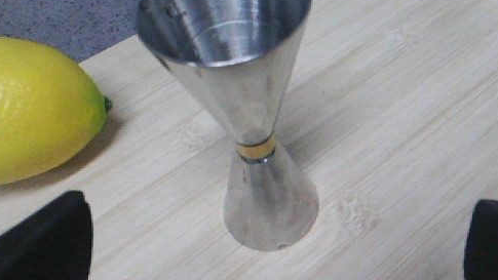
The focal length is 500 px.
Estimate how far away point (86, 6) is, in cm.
35.4
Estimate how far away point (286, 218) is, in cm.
20.2
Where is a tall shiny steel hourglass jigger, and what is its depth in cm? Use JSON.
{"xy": [239, 91], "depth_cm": 13.3}
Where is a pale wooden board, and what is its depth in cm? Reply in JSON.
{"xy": [417, 129], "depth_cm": 23.9}
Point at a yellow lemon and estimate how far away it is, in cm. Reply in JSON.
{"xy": [17, 109], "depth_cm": 20.2}
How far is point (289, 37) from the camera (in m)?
0.123
